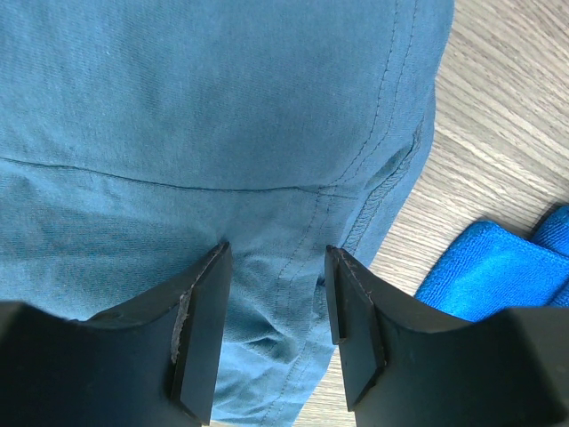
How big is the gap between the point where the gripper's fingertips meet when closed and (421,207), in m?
0.073

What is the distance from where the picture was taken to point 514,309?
0.036 metres

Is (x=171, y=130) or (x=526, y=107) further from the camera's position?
(x=526, y=107)

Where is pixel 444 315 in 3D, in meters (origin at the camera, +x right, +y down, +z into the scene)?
(0.036, 0.023, 0.078)

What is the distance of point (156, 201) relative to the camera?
0.121m

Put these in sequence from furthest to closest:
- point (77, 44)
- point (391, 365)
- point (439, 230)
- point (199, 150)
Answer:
1. point (439, 230)
2. point (199, 150)
3. point (77, 44)
4. point (391, 365)

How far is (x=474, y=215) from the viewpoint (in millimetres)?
175

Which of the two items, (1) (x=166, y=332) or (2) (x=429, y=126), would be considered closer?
(1) (x=166, y=332)

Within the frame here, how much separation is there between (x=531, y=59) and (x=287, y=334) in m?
0.157

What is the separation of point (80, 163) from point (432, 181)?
0.141 meters

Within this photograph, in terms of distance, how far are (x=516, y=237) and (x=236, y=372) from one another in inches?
6.51

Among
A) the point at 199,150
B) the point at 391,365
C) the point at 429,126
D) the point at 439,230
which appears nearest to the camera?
the point at 391,365

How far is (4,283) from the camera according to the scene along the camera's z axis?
115 mm

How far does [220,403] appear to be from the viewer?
20.6 cm

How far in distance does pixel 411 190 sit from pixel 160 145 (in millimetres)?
106

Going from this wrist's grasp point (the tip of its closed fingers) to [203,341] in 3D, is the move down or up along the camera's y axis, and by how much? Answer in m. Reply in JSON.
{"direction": "down", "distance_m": 0.019}

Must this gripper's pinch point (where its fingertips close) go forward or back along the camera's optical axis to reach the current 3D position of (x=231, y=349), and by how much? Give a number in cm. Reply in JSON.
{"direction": "forward", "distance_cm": 2.9}

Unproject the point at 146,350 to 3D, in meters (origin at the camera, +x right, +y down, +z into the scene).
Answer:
(-0.024, 0.024, 0.061)

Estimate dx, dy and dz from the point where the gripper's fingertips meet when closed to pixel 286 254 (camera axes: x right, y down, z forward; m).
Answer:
(0.003, 0.001, 0.006)

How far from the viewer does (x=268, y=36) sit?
0.326ft

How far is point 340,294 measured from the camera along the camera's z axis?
12.3cm

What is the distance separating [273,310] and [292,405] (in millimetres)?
90

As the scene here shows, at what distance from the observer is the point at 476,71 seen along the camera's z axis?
0.135 metres

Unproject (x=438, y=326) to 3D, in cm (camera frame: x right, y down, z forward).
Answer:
(2.9, 2.1, 6.5)

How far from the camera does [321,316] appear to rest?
0.178m

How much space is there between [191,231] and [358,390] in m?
0.080

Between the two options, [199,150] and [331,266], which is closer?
[199,150]
